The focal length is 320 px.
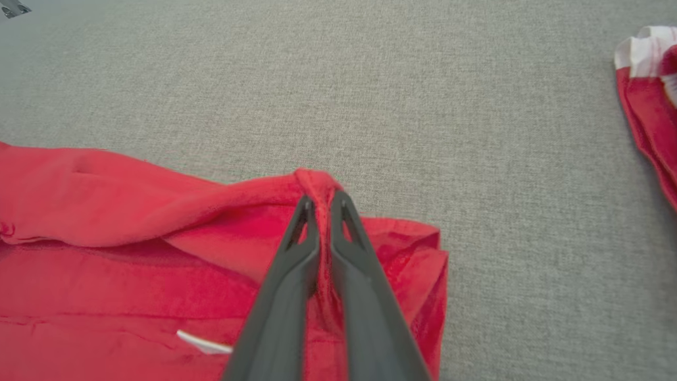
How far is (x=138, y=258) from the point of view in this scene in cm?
17.7

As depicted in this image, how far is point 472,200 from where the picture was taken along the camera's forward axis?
0.551ft

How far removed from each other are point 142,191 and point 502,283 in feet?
0.610

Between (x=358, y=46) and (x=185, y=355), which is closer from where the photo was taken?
(x=185, y=355)

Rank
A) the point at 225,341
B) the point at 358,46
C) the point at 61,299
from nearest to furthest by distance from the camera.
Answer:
the point at 225,341 < the point at 61,299 < the point at 358,46

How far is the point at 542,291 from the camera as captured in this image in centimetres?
14.8

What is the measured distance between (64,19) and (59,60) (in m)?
0.110

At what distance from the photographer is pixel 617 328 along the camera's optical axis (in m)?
0.138

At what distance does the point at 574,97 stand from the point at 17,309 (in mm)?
349

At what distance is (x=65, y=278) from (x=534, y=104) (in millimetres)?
290

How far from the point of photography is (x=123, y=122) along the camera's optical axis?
235 mm

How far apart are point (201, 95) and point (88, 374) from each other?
7.24 inches

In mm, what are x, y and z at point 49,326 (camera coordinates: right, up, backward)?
(-160, -76, -167)

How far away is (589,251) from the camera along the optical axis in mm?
151

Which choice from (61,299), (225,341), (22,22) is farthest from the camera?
(22,22)

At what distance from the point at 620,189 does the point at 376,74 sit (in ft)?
0.466

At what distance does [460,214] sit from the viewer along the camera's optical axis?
166 millimetres

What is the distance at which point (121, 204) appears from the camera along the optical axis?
17.0 cm

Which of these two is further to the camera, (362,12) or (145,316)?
(362,12)

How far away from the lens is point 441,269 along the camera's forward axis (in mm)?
147

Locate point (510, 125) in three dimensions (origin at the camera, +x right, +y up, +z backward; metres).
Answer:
(0.094, 0.036, -0.183)

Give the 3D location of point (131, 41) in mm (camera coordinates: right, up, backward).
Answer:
(-200, 144, -291)

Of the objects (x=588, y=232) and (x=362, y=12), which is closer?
(x=588, y=232)
